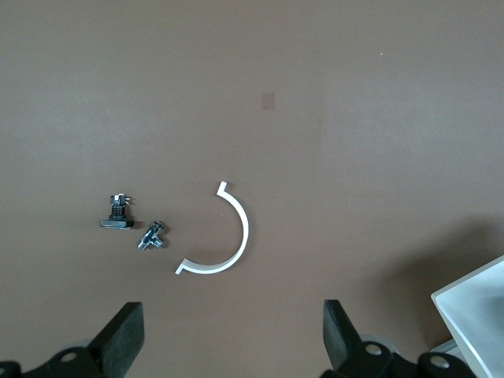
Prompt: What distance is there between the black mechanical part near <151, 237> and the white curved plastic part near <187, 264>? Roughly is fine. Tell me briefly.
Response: ~84 millimetres

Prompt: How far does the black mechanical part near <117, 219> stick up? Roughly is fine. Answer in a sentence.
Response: It's 26 millimetres tall.

